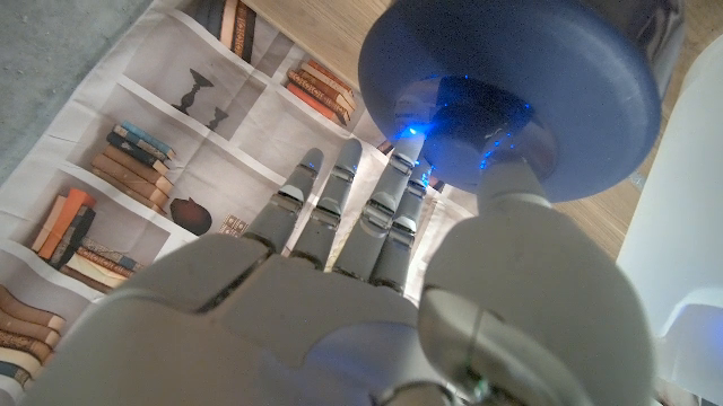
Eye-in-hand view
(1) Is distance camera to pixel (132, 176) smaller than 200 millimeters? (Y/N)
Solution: N
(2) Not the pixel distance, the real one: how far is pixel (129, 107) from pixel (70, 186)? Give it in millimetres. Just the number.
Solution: 154
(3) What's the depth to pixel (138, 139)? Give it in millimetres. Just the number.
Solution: 456
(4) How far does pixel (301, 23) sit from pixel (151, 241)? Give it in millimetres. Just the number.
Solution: 439
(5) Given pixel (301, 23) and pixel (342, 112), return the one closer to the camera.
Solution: pixel (301, 23)
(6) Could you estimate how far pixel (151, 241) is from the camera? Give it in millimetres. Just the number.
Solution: 435
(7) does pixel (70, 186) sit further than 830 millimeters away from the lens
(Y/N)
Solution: N
